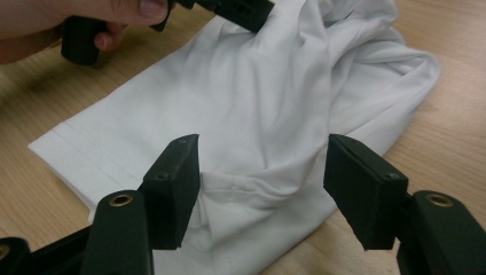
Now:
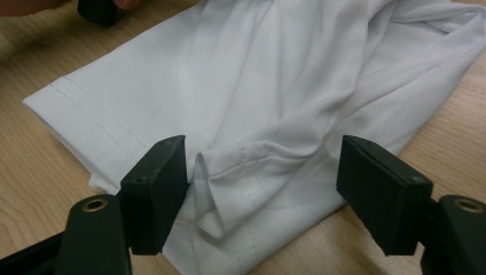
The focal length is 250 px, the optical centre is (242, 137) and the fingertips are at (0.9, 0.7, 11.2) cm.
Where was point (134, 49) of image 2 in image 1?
[128, 92]
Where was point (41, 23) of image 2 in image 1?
[41, 62]
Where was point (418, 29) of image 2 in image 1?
[380, 69]
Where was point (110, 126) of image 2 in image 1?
[107, 166]
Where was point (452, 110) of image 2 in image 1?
[406, 144]
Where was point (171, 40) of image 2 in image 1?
[161, 85]
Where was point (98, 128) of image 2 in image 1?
[95, 168]
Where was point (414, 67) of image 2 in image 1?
[373, 106]
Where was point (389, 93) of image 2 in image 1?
[353, 130]
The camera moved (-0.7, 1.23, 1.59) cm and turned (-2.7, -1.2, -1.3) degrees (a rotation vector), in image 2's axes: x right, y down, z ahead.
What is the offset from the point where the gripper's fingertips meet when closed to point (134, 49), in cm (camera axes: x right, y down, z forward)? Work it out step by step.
Same point in image 1: (128, 92)
Lens distortion: small
Corrected for the turn = (128, 92) rotated by (2.7, 1.2, 1.3) degrees = (134, 78)
Disparity in y = 78 - 49 = 29 px
Pixels from centre = 78 - 137 = -59 px
Depth = (focal length * move down - pixels from centre * move ahead) / disparity = (250 * 1.23 - (-59) * 1.59) / 29 = (307.5 - (-93.81)) / 29 = 401.31 / 29 = 13.8 cm
Right of the camera = (x - centre x) * depth / focal length = (134 - 242) * 13.8 / 250 = -6.0 cm
Down from the camera = (y - centre y) * depth / focal length = (49 - 137) * 13.8 / 250 = -4.9 cm
From the fingertips = (right, down, depth) - fingertips = (-6.0, -4.9, 13.8) - (0.9, 0.7, 11.2) = (-6.9, -5.6, 2.6) cm
Between the fingers? no
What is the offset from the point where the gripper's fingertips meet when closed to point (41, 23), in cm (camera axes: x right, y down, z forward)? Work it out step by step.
Same point in image 1: (41, 62)
Lens distortion: small
Corrected for the turn = (41, 62) rotated by (2.7, 1.2, 1.3) degrees = (48, 46)
Disparity in y = 46 - 23 = 23 px
Pixels from centre = 46 - 137 = -91 px
Depth = (focal length * move down - pixels from centre * move ahead) / disparity = (250 * 1.23 - (-91) * 1.59) / 23 = (307.5 - (-144.69)) / 23 = 452.19 / 23 = 19.7 cm
Right of the camera: about -16.0 cm
Down from the camera: about -9.1 cm
From the fingertips = (right, down, depth) - fingertips = (-16.0, -9.1, 19.7) - (0.9, 0.7, 11.2) = (-16.9, -9.8, 8.5) cm
Between the fingers? no
